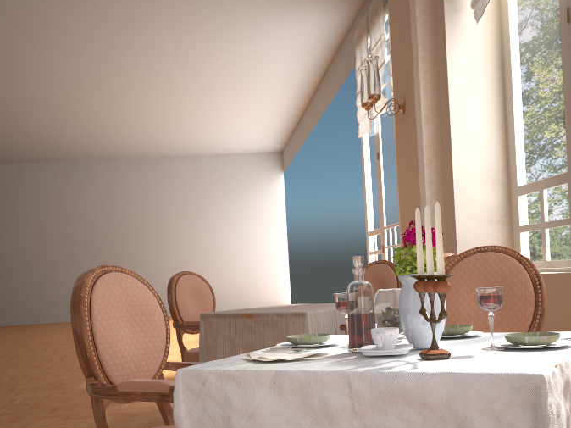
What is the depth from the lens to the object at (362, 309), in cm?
176.6
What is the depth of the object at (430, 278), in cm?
156.3
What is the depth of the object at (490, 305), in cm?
164.1
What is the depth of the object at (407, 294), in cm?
175.0
